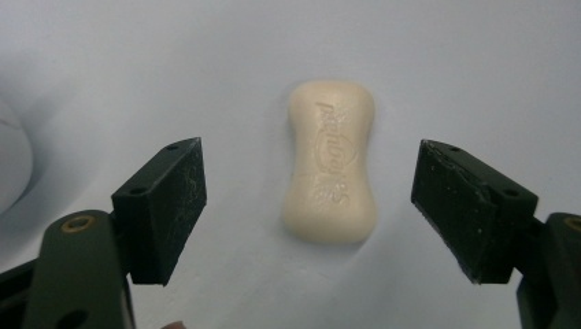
[INFO] estimated 3D distance, the soap located at 330,161 to pixel 344,130: 2 cm
[INFO] pixel 202,133 camera depth: 20 cm
[INFO] farther object (the soap located at 330,161 | pixel 252,177): pixel 252,177
[INFO] depth at pixel 472,156: 9 cm
